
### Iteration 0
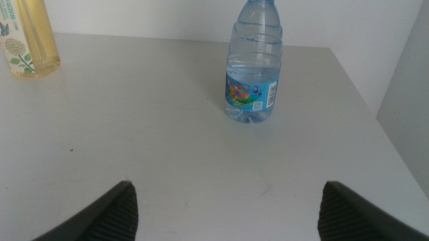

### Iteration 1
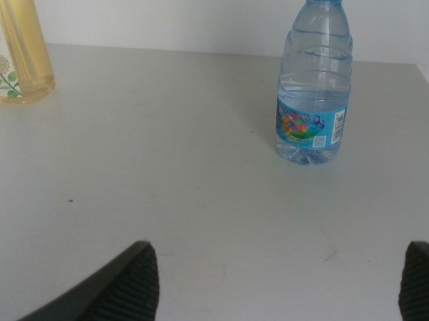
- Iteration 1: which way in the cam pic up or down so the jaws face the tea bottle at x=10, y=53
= up

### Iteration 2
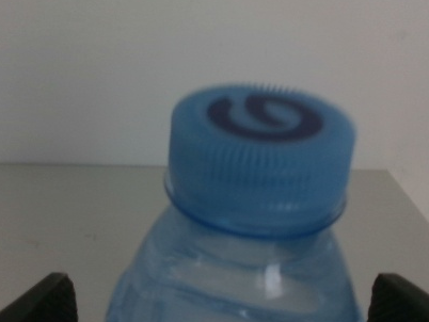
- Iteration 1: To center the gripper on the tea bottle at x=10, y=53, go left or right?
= left
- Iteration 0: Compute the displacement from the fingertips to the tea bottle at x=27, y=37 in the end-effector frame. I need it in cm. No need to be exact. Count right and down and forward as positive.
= [-27, -3, +34]
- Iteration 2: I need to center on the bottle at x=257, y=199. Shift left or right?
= right
